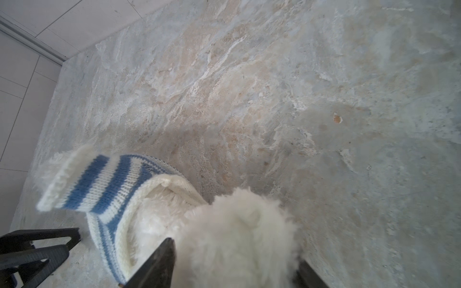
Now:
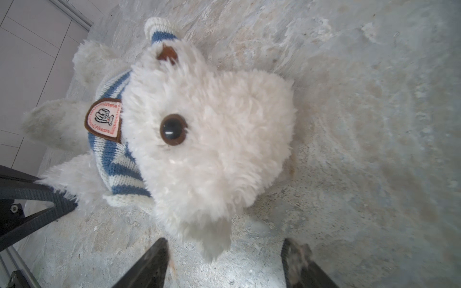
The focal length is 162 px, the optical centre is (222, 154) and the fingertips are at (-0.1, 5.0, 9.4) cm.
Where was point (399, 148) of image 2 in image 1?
[378, 281]
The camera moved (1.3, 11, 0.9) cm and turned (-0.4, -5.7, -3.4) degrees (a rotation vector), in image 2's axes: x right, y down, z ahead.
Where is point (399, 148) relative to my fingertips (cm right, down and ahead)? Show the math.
Match in image 1: (378, 281)
Lens distortion: small
With the camera's turn undone = (378, 281) rotated by (0.4, 5.7, 3.4) degrees = (402, 303)
Parallax in y = 303 - 148 = 155 px
Pixels from centre = 303 - 154 = 149 px
Depth = (focal length * move down - pixels from centre * move ahead) / parallax = (162 * 11 - 149 * 0.9) / 155 = (1782 - 134.1) / 155 = 1647.9 / 155 = 10.6 cm
Right of the camera = (x - centre x) * depth / focal length = (399 - 222) * 10.6 / 162 = 11.6 cm
Down from the camera = (y - centre y) * depth / focal length = (148 - 154) * 10.6 / 162 = -0.4 cm
From the fingertips = (right, down, depth) - fingertips = (11.6, -0.4, 10.6) - (-0.1, 5.0, 9.4) = (11.7, -5.4, 1.2) cm
Between the fingers? no
